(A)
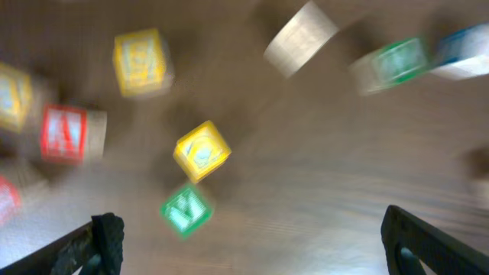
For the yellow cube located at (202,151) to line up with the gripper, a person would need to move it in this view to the right.
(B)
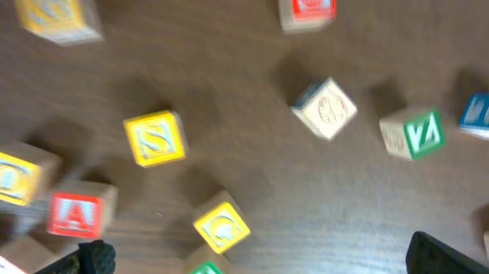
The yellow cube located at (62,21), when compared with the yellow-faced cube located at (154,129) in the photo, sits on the left.
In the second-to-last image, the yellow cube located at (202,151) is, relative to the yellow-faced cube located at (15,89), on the right.
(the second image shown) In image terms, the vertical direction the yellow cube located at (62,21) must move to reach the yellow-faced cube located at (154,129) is down.
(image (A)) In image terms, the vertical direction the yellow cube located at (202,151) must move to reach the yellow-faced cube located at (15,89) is up.
